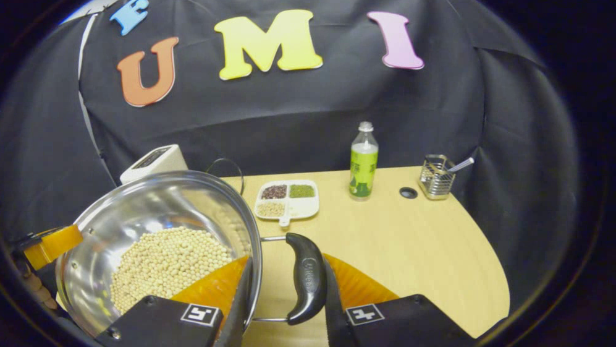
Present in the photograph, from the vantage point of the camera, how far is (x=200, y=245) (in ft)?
0.63

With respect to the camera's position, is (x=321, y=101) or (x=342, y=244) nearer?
(x=342, y=244)

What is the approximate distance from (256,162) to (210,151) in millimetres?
192

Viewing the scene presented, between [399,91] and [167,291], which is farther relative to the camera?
[399,91]

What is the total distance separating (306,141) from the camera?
724 mm

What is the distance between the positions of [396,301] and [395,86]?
0.76 meters

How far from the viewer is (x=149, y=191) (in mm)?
199

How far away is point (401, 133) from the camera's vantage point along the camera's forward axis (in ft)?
2.35

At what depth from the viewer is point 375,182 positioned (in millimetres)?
578

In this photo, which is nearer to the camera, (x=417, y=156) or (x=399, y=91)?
(x=399, y=91)

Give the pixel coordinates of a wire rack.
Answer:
(437, 176)

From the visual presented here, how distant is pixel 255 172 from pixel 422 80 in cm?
80.2

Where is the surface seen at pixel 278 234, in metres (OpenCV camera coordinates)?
(-0.061, 0.152, 0.410)

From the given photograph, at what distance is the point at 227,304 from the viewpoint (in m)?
0.07

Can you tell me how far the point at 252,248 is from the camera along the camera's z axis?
0.13 metres

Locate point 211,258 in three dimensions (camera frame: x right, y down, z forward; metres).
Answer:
(-0.103, 0.106, 0.180)

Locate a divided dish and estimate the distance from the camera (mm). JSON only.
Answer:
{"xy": [287, 200], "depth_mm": 502}

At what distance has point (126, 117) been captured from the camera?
514 mm

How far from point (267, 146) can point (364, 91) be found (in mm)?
425

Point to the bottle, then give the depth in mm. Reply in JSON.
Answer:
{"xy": [364, 164], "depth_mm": 447}
